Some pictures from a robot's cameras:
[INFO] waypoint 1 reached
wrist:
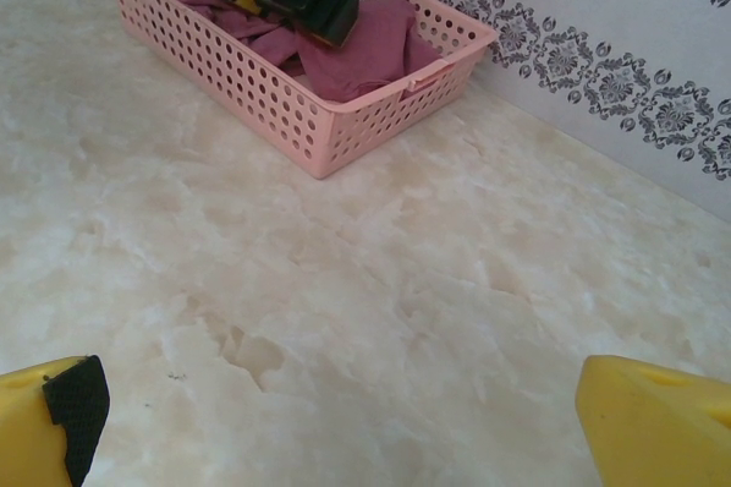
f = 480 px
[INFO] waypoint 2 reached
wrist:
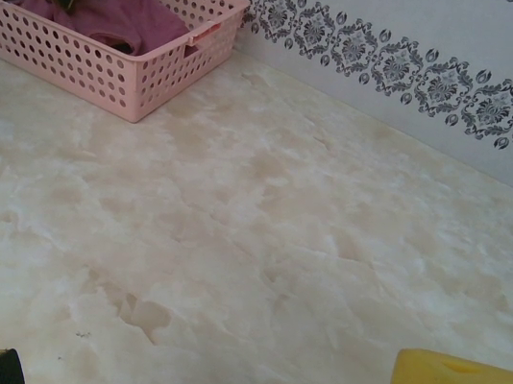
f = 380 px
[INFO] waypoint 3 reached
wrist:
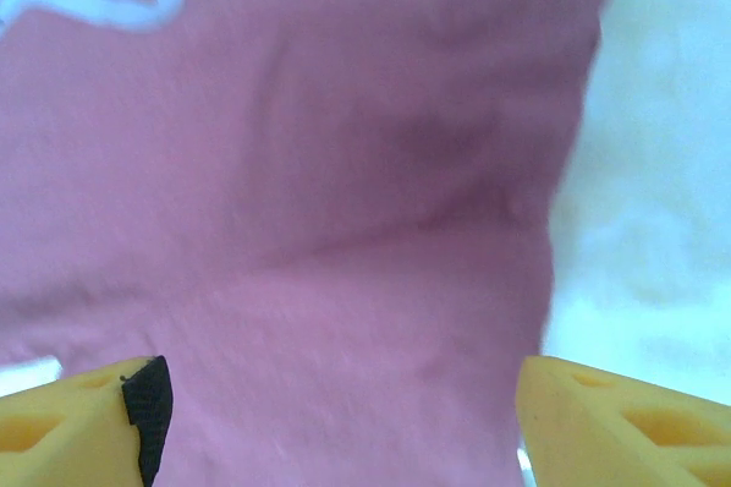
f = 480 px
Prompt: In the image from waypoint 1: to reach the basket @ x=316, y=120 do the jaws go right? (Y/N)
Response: N

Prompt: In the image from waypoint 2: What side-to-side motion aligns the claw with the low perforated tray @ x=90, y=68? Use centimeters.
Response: 12.2 cm left

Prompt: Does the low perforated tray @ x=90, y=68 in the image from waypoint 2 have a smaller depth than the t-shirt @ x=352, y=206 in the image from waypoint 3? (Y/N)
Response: N

